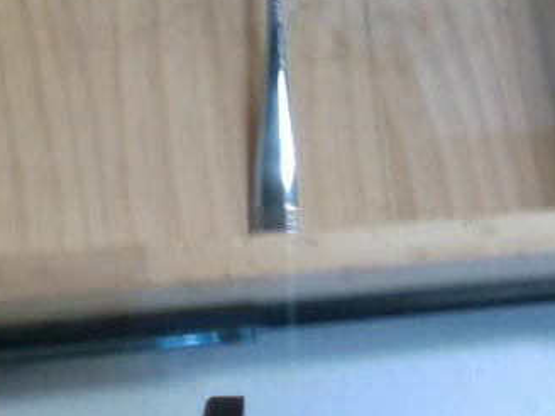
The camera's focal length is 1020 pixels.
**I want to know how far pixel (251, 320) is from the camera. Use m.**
about 0.376 m

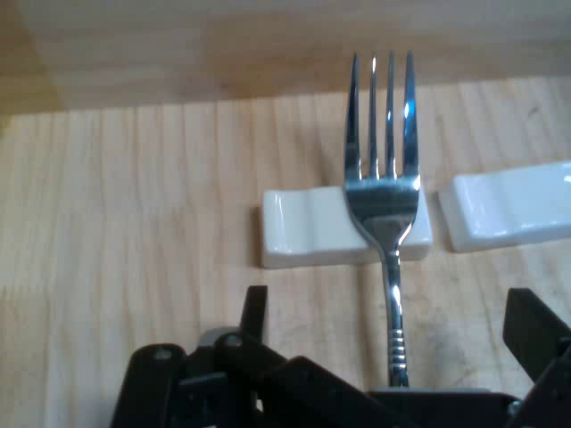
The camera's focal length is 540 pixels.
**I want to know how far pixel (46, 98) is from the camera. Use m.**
about 0.262 m

